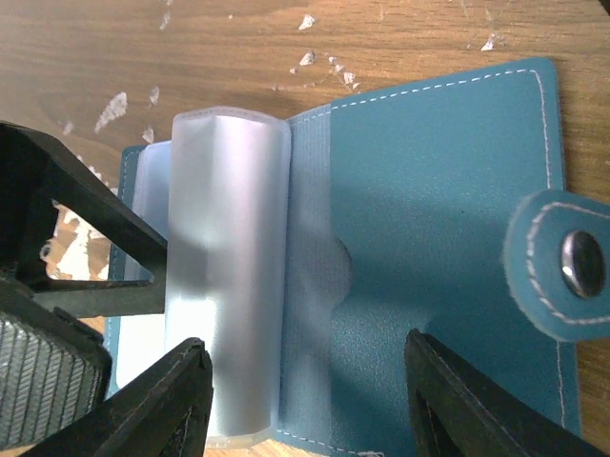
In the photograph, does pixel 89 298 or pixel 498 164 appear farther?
pixel 89 298

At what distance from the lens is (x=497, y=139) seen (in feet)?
0.303

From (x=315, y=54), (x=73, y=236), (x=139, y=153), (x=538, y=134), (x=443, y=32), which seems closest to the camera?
(x=538, y=134)

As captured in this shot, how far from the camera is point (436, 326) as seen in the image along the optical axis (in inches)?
3.73

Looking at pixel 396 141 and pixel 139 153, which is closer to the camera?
pixel 396 141

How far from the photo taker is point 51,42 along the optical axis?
0.234 m

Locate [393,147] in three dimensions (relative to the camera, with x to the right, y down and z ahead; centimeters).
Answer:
(2.5, -2.3, 10.5)

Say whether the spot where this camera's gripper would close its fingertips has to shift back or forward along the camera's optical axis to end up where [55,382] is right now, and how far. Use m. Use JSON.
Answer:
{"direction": "back", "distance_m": 0.037}

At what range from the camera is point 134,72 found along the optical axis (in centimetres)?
18.4

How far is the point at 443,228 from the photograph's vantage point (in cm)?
9.6

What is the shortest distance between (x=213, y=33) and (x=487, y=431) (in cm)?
17.0

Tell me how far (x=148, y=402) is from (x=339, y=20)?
0.128m

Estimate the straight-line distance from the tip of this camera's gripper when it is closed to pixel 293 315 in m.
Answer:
0.022

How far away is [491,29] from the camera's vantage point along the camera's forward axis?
0.338ft

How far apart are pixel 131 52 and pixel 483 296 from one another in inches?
7.76

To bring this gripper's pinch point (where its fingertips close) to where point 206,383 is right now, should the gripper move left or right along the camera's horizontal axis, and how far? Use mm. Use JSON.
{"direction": "left", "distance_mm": 25}

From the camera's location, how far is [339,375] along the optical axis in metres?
0.106

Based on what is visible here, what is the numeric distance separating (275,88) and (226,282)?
76mm

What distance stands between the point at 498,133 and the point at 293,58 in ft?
0.259

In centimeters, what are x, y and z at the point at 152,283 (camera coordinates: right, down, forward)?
(-5.1, 1.8, 12.3)

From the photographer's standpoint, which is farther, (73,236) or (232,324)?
(73,236)

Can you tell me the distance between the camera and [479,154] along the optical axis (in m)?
0.094

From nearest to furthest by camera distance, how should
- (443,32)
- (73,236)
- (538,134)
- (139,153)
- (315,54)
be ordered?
(538,134) → (443,32) → (315,54) → (139,153) → (73,236)

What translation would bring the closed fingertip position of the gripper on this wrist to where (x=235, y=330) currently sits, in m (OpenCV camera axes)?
(-0.021, -0.004, 0.010)

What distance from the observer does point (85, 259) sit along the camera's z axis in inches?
7.10

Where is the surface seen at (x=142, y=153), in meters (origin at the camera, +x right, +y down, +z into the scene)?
(-0.069, -0.032, 0.157)

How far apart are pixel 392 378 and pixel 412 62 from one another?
9.2cm
